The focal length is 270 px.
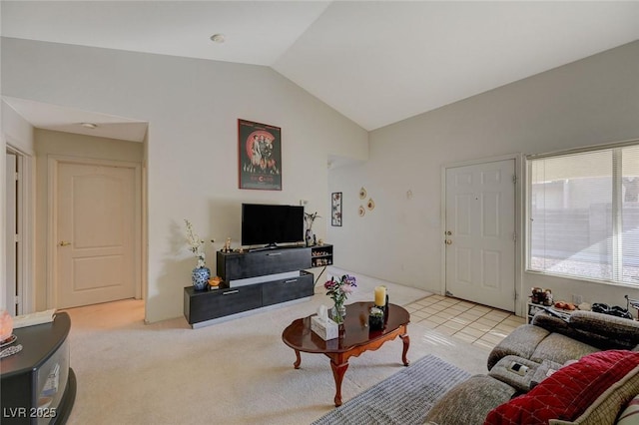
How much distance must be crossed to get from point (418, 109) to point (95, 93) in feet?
14.2

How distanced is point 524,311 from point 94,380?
455 cm

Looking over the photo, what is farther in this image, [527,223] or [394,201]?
[394,201]

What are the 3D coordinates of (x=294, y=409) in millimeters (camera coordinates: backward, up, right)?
(-1818, -1334, -172)

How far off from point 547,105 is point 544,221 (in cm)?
140

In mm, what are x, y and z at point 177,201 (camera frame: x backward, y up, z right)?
(-3406, 145, -1803)

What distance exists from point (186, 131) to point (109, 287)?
2.62 m

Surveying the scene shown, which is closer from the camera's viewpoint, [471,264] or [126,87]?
[126,87]

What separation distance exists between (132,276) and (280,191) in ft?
8.57

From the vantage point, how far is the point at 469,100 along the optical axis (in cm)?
391

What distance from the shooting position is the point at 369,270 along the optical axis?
5480mm

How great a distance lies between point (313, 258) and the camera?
13.8ft

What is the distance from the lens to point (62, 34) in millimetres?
2574

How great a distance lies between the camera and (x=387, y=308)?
8.23 feet

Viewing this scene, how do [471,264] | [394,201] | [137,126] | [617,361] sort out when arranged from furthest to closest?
[394,201] > [471,264] > [137,126] > [617,361]

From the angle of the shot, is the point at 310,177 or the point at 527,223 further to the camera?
the point at 310,177

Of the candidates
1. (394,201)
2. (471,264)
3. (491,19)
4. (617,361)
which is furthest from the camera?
(394,201)

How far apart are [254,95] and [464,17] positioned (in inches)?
108

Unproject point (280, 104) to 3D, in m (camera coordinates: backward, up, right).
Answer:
(-4.23, 1.70, -0.62)

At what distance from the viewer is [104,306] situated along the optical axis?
3781 millimetres

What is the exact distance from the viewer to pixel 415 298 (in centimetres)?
410

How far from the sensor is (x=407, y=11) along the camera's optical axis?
9.01ft

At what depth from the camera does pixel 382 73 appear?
377 cm
